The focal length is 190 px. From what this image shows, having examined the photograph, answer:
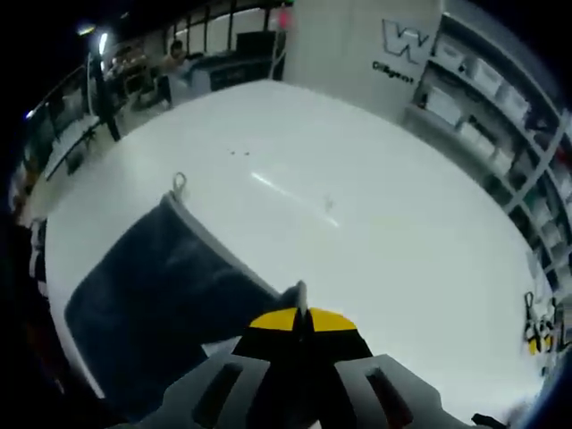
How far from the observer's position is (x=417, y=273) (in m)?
0.250

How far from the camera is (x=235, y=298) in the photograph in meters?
0.189

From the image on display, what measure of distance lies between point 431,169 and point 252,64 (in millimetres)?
2410

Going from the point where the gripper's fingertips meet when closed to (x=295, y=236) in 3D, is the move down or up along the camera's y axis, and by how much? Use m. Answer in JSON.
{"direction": "up", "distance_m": 0.036}

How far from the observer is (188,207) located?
266 mm

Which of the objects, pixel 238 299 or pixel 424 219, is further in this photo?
pixel 424 219

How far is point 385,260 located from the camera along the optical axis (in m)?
0.257

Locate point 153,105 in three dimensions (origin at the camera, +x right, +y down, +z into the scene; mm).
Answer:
(-2600, -2112, 2195)

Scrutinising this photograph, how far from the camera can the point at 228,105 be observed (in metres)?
0.520

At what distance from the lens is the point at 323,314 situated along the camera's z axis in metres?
0.097

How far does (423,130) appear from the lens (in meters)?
1.704

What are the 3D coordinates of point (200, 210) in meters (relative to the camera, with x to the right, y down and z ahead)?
(-0.149, -0.018, 0.268)

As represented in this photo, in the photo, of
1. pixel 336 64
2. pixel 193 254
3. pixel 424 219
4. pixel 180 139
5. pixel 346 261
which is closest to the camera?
pixel 193 254

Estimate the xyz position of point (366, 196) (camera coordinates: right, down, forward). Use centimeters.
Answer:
(12.9, -4.8, 33.1)

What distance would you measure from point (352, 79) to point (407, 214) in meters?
2.368

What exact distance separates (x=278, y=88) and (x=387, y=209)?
70.9 centimetres

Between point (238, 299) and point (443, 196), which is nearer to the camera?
point (238, 299)

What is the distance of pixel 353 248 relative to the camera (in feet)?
0.864

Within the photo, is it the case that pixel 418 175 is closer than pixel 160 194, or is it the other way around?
pixel 160 194

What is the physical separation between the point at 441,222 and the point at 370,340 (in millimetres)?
301

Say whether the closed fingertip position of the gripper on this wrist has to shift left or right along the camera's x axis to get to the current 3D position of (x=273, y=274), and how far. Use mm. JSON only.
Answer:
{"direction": "left", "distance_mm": 39}

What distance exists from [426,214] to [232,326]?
396 mm

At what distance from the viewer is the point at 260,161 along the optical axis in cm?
35.1

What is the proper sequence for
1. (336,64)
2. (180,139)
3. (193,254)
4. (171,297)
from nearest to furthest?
(171,297)
(193,254)
(180,139)
(336,64)

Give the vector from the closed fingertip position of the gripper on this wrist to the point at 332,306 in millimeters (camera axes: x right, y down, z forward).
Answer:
(32, 47, 85)

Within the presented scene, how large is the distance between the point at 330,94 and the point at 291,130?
2269mm

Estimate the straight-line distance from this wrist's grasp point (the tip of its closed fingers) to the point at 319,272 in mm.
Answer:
111
